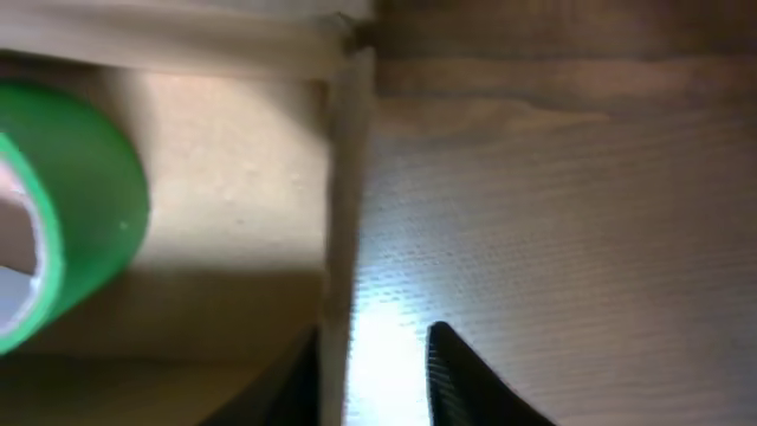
Input: Would a move to the left bring the gripper in line with the green roll at column 71, row 201? Yes or no?
Output: Yes
Input: Along the approach vector, what's the offset from the TCP to the green roll at column 71, row 201 in cm? Leave out the unit.
Output: 3.8
Input: vertical offset, wrist-cam image, gripper line to the green roll at column 71, row 201
In cm, please. Leave out the unit. Count down as positive.
Output: -2.4
